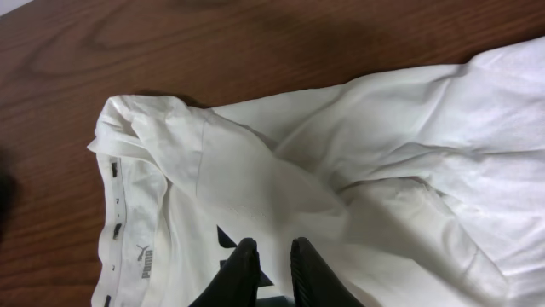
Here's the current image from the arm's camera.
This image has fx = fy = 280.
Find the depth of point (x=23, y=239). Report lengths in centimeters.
25.2 centimeters
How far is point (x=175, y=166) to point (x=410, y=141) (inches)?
7.2 inches
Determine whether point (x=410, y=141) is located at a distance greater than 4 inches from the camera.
yes
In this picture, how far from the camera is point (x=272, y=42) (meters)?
0.250 meters
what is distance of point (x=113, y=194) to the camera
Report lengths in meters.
0.242 meters
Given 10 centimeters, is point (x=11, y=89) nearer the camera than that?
no
